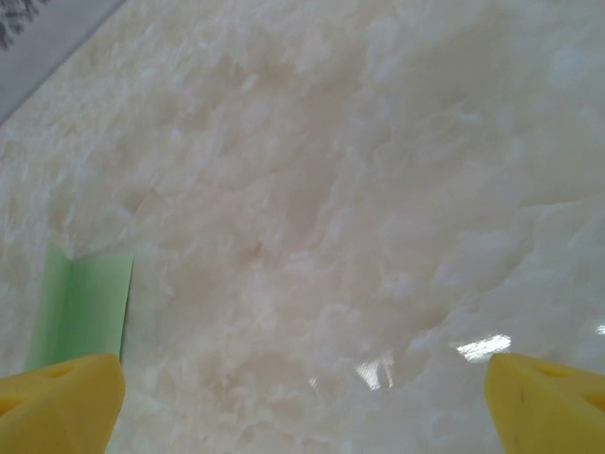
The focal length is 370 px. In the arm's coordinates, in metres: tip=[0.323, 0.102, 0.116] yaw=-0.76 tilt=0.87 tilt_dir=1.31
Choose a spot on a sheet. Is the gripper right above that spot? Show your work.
Sheet: pixel (80, 303)
Where the gripper would land: (409, 356)
Error right in the image: about -0.280 m
Error up in the image: about 0.040 m
Image right, in the arm's axes = (cos(yaw), sin(yaw)) = (cos(-0.76), sin(-0.76)) = (0.725, -0.689)
Image up, in the arm's axes = (-sin(yaw), cos(yaw)) = (0.689, 0.725)
Move = error right * image right + error up * image up = -0.280 * (0.725, -0.689) + 0.040 * (0.689, 0.725) = (-0.175, 0.222) m
Target = tip + move = (0.323, 0.102) + (-0.175, 0.222) = (0.148, 0.324) m
Distance to move = sqrt((-0.175)^2 + 0.222^2) = 0.283 m
Lined up (within 0.02 m)? 0.283 >= 0.02, so no
